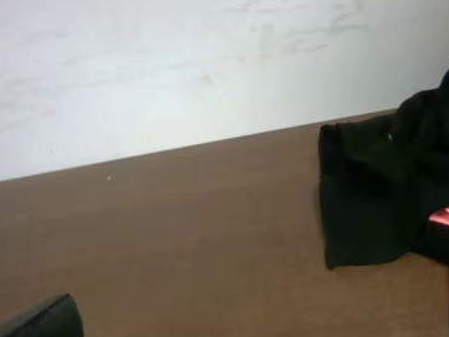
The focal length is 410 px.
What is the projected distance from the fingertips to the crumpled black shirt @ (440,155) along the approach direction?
~0.235m
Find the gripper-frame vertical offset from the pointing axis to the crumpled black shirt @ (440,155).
0.059m down
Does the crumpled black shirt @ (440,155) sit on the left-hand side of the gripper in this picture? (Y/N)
N
